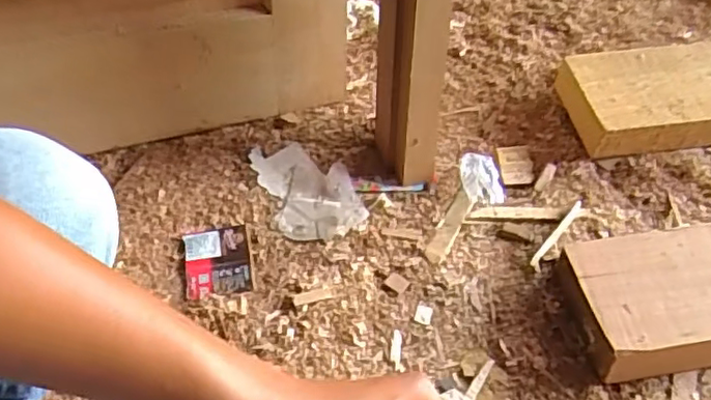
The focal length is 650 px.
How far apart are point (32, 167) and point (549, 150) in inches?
27.63

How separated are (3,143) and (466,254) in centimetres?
56.2

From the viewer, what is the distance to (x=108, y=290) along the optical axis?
0.33 meters

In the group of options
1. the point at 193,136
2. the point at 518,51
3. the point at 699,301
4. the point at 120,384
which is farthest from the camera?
the point at 518,51

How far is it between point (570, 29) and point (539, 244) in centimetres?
43.2

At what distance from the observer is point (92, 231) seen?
39.2cm

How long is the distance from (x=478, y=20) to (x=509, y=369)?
602mm

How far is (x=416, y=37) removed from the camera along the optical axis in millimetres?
746

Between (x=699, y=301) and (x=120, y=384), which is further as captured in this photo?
(x=699, y=301)

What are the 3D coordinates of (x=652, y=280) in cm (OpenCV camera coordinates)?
(33.0, 8.9, 72.1)

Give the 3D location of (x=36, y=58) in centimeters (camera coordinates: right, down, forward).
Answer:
(-37.6, -16.7, 76.5)

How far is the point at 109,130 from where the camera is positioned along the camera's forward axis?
0.85m

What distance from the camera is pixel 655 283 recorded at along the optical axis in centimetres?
71.9

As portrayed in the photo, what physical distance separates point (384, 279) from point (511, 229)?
18.4 centimetres

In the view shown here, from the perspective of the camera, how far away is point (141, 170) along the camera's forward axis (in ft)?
2.85

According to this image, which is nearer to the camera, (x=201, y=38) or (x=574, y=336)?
(x=574, y=336)

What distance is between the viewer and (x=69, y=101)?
81.0 cm

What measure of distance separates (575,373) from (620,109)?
37.0cm

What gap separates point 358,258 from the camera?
0.81m

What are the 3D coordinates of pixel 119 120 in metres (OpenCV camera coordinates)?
(-0.311, -0.104, 0.853)

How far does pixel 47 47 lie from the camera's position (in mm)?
760

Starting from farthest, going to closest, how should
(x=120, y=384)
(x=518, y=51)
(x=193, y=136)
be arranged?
(x=518, y=51)
(x=193, y=136)
(x=120, y=384)

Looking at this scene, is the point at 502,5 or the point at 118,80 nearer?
the point at 118,80
